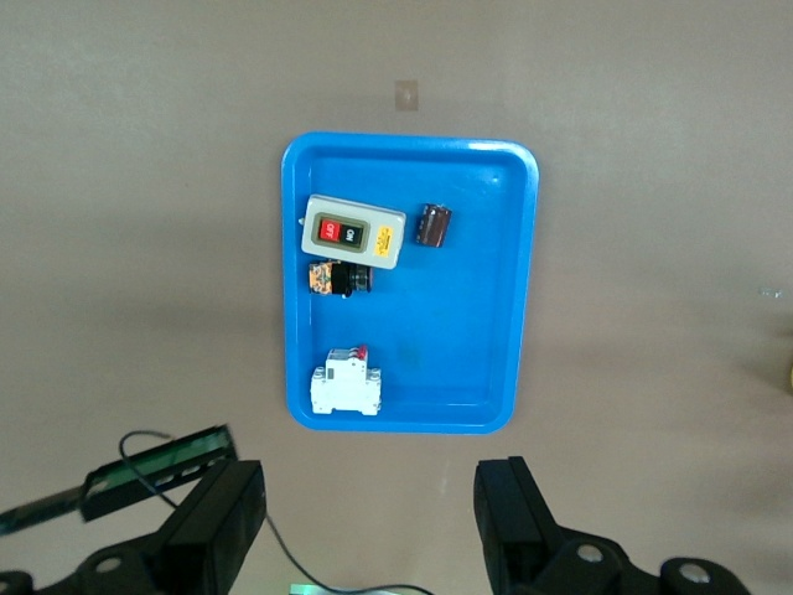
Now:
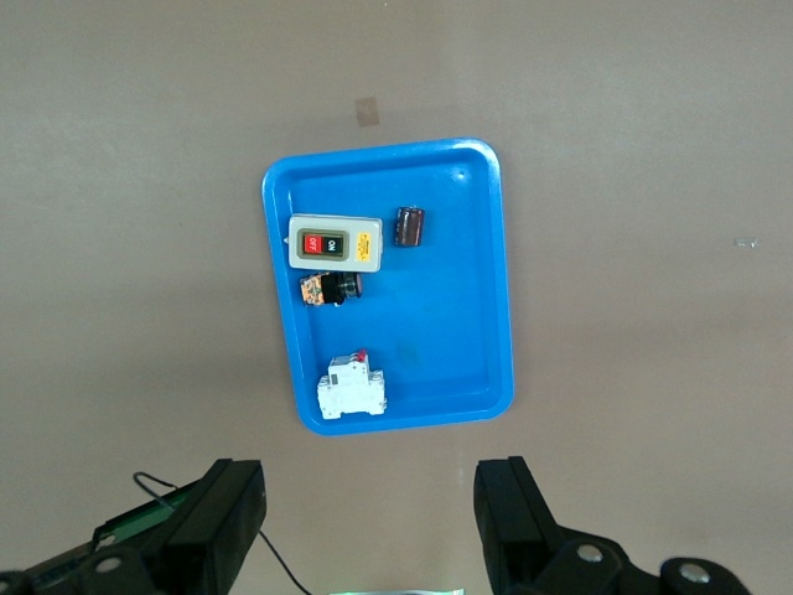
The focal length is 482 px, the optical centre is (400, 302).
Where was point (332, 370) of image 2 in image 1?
[330, 363]
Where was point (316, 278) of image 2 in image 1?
[327, 265]
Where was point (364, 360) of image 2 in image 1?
[364, 357]
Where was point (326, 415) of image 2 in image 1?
[316, 409]
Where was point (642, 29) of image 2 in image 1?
[710, 53]
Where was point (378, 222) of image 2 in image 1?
[402, 217]
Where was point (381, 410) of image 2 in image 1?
[374, 411]
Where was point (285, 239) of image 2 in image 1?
[300, 220]
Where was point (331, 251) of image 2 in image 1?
[348, 240]
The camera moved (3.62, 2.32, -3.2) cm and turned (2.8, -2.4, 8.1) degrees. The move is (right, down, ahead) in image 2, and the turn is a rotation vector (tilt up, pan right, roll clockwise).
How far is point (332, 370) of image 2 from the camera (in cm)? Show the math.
Same point in image 1: (330, 363)
Lens distortion: small
Without the rotation = (330, 363) rotated by (-2.8, 2.4, -8.1) degrees = (361, 395)
Parallax in x = 361 - 332 = 29 px
Pixels from centre = 361 - 400 = -39 px
Depth = (focal length * move right - pixels from centre * move ahead) / parallax = (482 * 3.62 - (-39) * (-3.2)) / 29 = (1744.84 - 124.8) / 29 = 1620.04 / 29 = 55.9 cm
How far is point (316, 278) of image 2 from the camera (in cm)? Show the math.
Same point in image 1: (327, 265)
Lens distortion: small
Without the rotation = (327, 265) rotated by (-2.8, 2.4, -8.1) degrees = (345, 298)
Parallax in x = 345 - 316 = 29 px
Pixels from centre = 345 - 400 = -55 px
Depth = (focal length * move right - pixels from centre * move ahead) / parallax = (482 * 3.62 - (-55) * (-3.2)) / 29 = (1744.84 - 176) / 29 = 1568.84 / 29 = 54.1 cm
